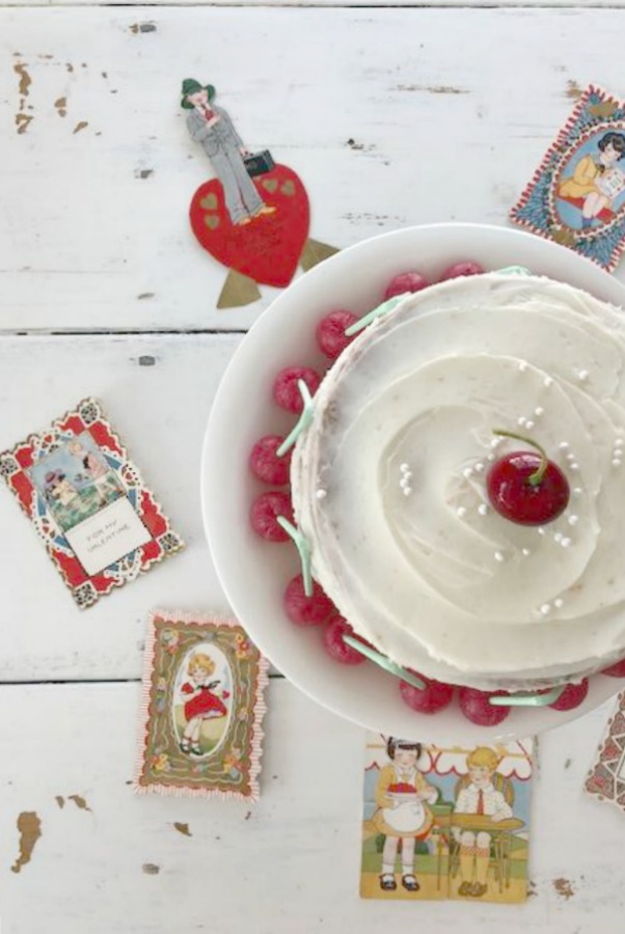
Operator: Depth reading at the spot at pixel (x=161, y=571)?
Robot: It's 76.4 centimetres away.
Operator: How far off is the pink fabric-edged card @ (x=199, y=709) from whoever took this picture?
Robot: Close to 76.6 centimetres.
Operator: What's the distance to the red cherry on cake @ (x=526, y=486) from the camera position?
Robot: Roughly 59.4 centimetres from the viewpoint.
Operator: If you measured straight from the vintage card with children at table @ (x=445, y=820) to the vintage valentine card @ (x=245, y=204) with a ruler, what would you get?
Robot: roughly 29.4 centimetres
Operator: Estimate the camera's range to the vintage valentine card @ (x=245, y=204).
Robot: Depth: 76.4 centimetres.
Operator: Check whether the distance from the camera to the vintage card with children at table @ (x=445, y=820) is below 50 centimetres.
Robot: No.
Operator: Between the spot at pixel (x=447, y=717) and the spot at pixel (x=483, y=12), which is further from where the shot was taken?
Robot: That's the spot at pixel (x=483, y=12).
